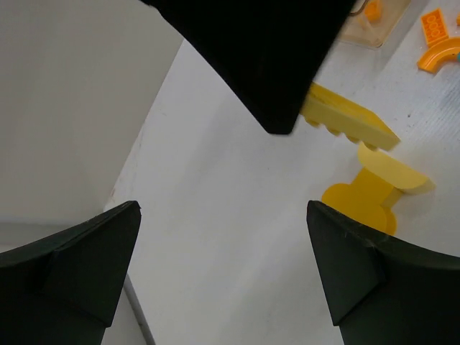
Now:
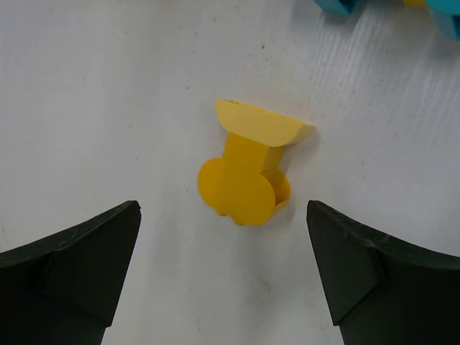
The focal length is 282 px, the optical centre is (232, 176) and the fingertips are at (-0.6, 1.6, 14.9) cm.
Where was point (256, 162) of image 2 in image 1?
[379, 195]
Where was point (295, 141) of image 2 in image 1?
[415, 191]
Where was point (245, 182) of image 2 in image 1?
[364, 207]
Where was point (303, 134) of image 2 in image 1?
[424, 188]
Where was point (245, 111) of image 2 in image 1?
[382, 156]
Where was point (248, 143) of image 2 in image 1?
[376, 180]
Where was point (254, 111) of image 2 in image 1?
[390, 158]
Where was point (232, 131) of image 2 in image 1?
[366, 166]
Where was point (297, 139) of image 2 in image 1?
[418, 190]
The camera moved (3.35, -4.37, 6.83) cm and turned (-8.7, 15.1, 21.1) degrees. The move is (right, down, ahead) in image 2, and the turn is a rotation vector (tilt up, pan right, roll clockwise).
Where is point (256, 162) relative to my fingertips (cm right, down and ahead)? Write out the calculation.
In image 1: (379, 195)
Lens distortion: small
Without the rotation = (379, 195) rotated by (8.7, -15.1, -21.1) degrees = (287, 116)
Disparity in y = 116 − 162 = -46 px
Pixels from centre = 116 − 176 = -60 px
Depth = (focal length × move down − pixels from centre × move ahead) ÷ disparity = (282 × (-4.37) − (-60) × 6.83) ÷ (-46) = (-1232.34 − (-409.8)) ÷ (-46) = -822.54 ÷ (-46) = 17.9 cm
Right of the camera = (x − centre x) × depth ÷ focal length = (256 − 232) × 17.9 ÷ 282 = 1.5 cm
Down from the camera = (y − centre y) × depth ÷ focal length = (162 − 176) × 17.9 ÷ 282 = -0.9 cm
Offset = (right, down, depth) − fingertips = (1.5, -0.9, 17.9) − (-0.6, 1.6, 14.9) = (2.1, -2.5, 3.0) cm
Would closing now pinch that exact spot? no
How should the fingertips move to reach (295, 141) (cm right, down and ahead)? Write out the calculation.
In image 1: (415, 191)
Lens distortion: small
Without the rotation = (415, 191) rotated by (8.7, -15.1, -21.1) degrees = (313, 102)
Disparity in y = 102 − 141 = -39 px
Pixels from centre = 102 − 176 = -74 px
Depth = (focal length × move down − pixels from centre × move ahead) ÷ disparity = (282 × (-4.37) − (-74) × 6.83) ÷ (-39) = (-1232.34 − (-505.42)) ÷ (-39) = -726.92 ÷ (-39) = 18.6 cm
Right of the camera = (x − centre x) × depth ÷ focal length = (295 − 232) × 18.6 ÷ 282 = 4.2 cm
Down from the camera = (y − centre y) × depth ÷ focal length = (141 − 176) × 18.6 ÷ 282 = -2.3 cm
Offset = (right, down, depth) − fingertips = (4.2, -2.3, 18.6) − (-0.6, 1.6, 14.9) = (4.8, -3.9, 3.7) cm
Would closing now pinch that exact spot? no
